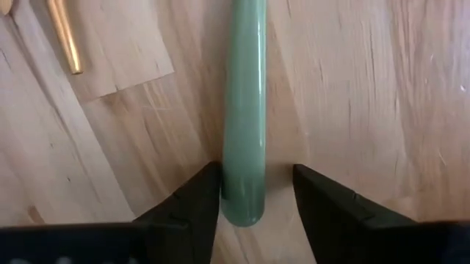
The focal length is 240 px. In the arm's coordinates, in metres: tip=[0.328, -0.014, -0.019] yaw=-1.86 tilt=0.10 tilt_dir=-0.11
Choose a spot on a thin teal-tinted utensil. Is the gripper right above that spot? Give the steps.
Thin teal-tinted utensil: at (245, 100)
Spot straight below the gripper: (262, 172)
Offset right in the picture ≈ -0.008 m
Offset up in the picture ≈ 0.035 m
Picture right, in the arm's axes = (cos(yaw), sin(yaw)) = (cos(-1.86), sin(-1.86)) = (-0.285, -0.958)
Picture up, in the arm's axes = (-sin(yaw), cos(yaw)) = (0.958, -0.285)
Move = offset right × picture right + offset up × picture up = -0.008 × (-0.285, -0.958) + 0.035 × (0.958, -0.285) = (0.036, -0.002) m
New position = tip + move = (0.328, -0.014) + (0.036, -0.002) = (0.364, -0.016) m
Length of the move = √(0.036² + (-0.002)²) = 0.036 m
Lined up (within 0.02 m)? 0.036 ≥ 0.02, so no
